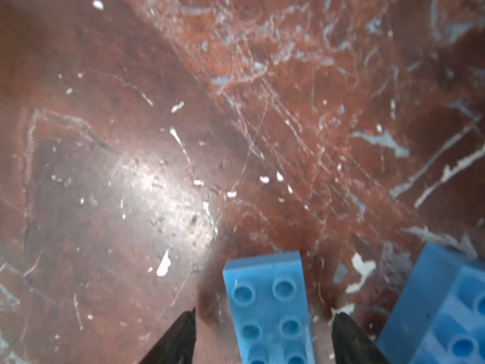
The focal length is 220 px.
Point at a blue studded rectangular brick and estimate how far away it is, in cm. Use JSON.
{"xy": [265, 288], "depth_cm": 8.7}
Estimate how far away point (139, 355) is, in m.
0.111
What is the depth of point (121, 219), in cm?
9.6
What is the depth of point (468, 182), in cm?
8.3
